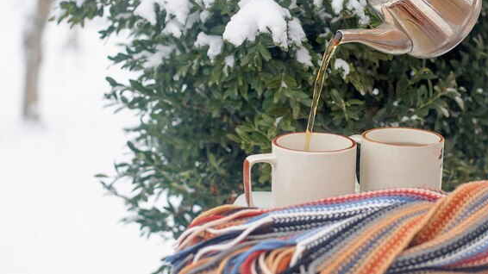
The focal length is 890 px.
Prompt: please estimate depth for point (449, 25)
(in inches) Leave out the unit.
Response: 36.6

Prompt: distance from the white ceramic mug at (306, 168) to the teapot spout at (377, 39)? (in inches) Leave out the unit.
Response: 6.3

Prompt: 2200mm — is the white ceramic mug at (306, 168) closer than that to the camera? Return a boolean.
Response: true

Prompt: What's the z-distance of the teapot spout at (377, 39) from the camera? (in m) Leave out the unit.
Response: 0.930

